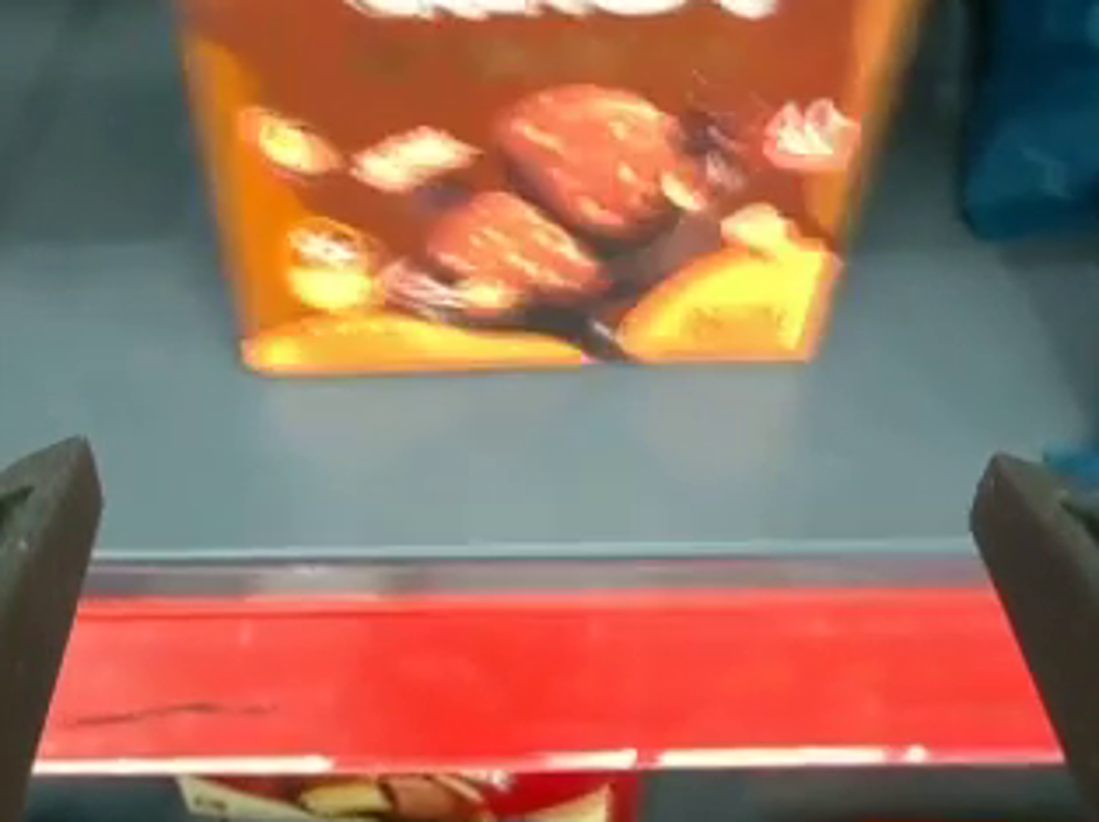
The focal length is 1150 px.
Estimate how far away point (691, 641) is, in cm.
23.3
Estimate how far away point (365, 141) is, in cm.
22.1
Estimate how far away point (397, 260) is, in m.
0.243
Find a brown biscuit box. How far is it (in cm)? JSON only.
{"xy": [544, 82], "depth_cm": 21.2}
